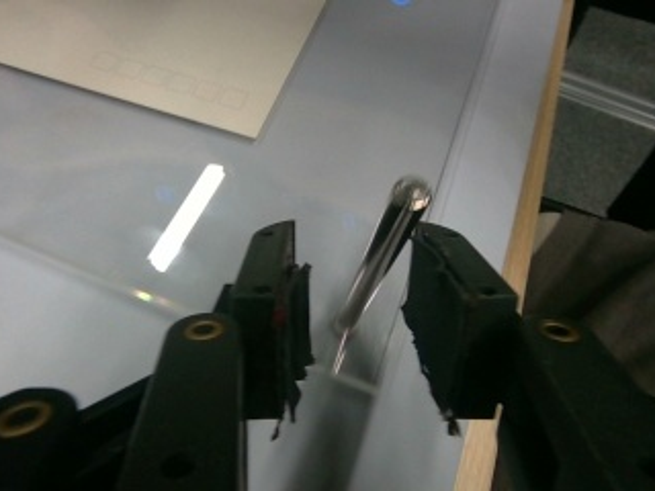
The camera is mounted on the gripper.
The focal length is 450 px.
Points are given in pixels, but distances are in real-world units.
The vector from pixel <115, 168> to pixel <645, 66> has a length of one hundred twenty-seven centimetres.
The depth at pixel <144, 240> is fourteen centimetres.
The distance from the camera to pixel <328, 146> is sixteen centimetres.
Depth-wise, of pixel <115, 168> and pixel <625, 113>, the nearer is pixel <115, 168>.
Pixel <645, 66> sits one hundred four centimetres from the camera.
